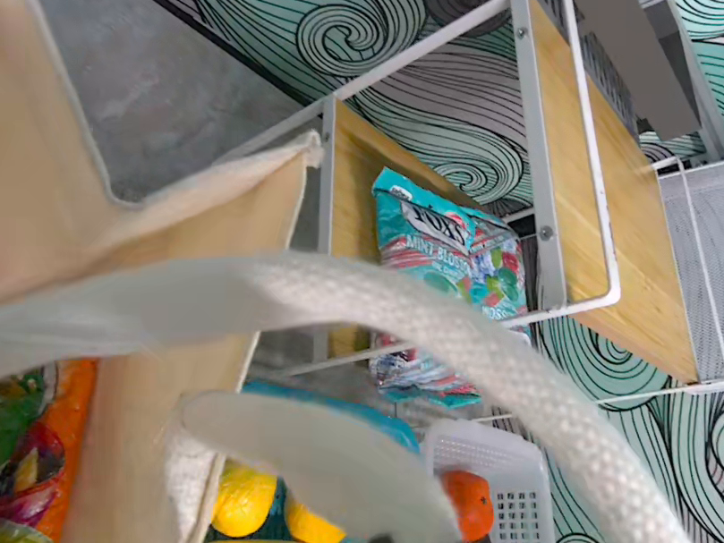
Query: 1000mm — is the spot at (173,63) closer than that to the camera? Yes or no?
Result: yes
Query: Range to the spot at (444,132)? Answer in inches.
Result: 32.3in
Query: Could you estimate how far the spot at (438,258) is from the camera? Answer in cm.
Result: 47.1cm
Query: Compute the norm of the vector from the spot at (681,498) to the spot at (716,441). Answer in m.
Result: 0.086m
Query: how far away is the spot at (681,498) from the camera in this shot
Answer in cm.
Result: 79.3cm
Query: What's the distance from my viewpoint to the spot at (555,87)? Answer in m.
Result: 0.349m
